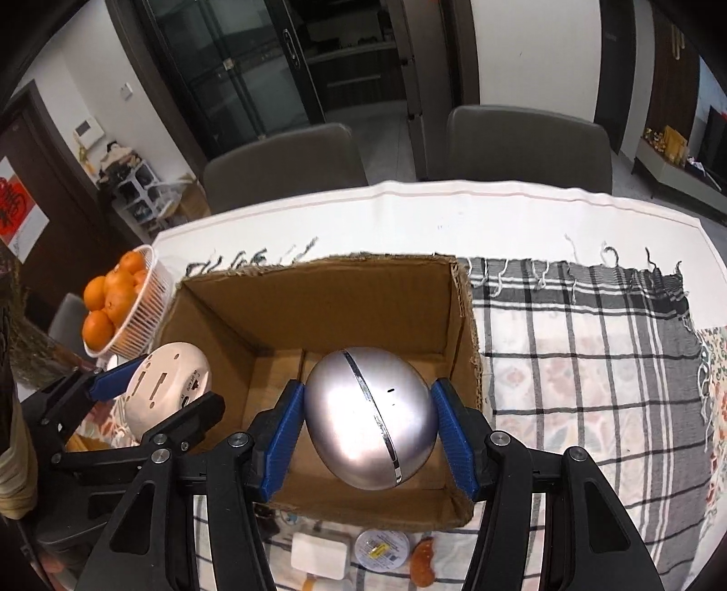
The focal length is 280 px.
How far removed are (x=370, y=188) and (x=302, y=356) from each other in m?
0.32

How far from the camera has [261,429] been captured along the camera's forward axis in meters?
0.08

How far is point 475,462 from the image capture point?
6.6 centimetres

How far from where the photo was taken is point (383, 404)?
9.5 cm

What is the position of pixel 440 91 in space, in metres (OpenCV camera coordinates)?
(0.359, -1.095, 1.030)

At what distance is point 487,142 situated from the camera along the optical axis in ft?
1.35

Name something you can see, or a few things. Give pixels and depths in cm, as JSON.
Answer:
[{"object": "checked cloth", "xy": [591, 364], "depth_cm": 23.6}]

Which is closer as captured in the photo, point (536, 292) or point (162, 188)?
point (536, 292)

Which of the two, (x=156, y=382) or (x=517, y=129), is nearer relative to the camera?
(x=156, y=382)

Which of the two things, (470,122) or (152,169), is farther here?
(152,169)

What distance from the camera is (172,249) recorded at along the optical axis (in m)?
0.53

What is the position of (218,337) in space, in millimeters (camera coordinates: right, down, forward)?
(-152, 25, 256)

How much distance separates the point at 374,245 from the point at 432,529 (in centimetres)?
35.2

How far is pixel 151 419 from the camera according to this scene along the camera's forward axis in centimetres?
10.5

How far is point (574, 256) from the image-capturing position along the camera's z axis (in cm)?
31.0

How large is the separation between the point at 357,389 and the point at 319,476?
19.7 centimetres

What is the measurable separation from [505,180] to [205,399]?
1.817 ft

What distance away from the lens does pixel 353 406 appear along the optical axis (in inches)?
3.78
